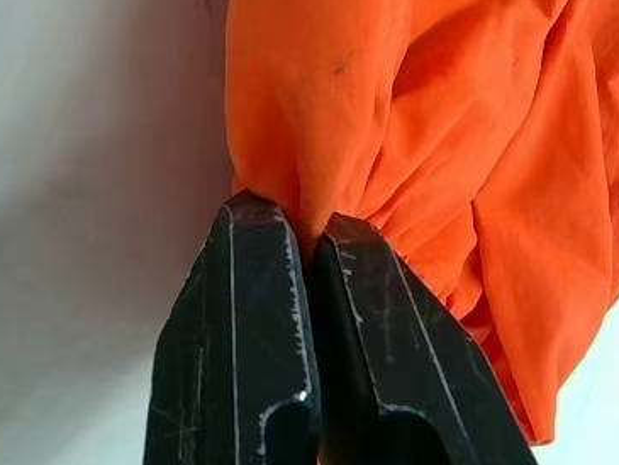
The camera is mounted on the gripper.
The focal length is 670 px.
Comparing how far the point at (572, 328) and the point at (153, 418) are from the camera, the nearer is the point at (153, 418).
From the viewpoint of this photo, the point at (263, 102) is 8 cm away.
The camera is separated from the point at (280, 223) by 8 cm.
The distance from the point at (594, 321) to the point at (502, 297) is 3 cm.
